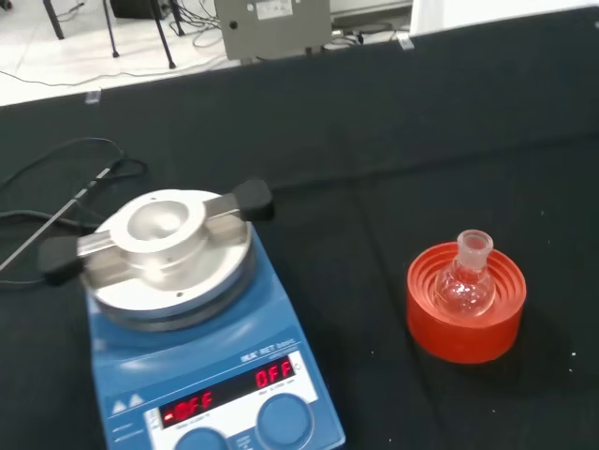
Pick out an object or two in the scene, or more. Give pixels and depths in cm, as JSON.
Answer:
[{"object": "stand", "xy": [461, 343], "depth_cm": 45.9}, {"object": "flask", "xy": [467, 287], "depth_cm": 46.4}]

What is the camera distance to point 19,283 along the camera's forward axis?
0.600 metres

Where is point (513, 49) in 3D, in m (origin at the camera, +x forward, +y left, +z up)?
(0.873, -0.319, 0.268)

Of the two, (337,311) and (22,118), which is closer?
(337,311)

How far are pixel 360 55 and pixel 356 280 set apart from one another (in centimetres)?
47.7

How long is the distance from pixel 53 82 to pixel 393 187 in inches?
94.63

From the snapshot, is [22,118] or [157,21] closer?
[22,118]

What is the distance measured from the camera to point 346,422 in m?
0.449

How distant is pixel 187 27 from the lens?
2929 mm

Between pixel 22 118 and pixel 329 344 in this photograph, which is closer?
pixel 329 344

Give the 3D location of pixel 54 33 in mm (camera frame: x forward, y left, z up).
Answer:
(3054, 1308, 1019)

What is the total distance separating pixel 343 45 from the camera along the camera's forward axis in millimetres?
2534

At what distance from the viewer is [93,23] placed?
10.165 ft

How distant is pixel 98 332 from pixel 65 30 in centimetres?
304.6

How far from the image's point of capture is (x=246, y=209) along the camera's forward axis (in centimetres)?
47.2

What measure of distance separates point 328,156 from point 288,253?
175 millimetres

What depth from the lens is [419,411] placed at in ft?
1.475

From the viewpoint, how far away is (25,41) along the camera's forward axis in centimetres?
301.7
